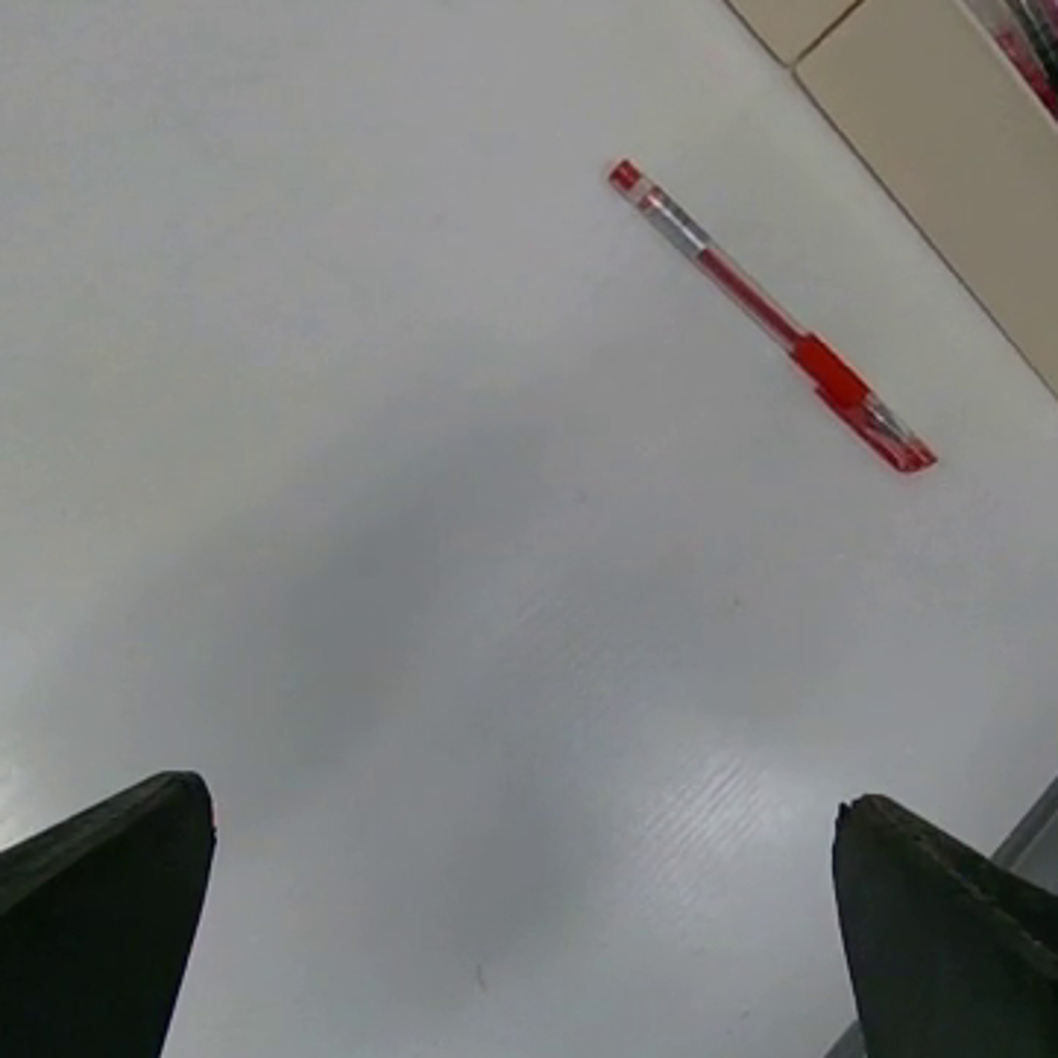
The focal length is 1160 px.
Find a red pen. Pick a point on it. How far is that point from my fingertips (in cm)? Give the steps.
Where the fingertips would meet: pixel (515, 810), depth ≈ 14.9 cm
Red pen: pixel (845, 394), depth ≈ 39.2 cm
Forward = object depth - fingertip depth = 39.2 - 14.9 = 24.3 cm
Right of the fingertips ≈ 10.3 cm
Down from the fingertips ≈ -11.5 cm
Distance = √(forward² + right² + down²) = √(24.3² + 10.3² + (-11.5)²) = 28.8 cm
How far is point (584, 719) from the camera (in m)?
0.361
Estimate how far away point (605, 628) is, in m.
0.365
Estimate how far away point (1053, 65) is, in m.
0.431
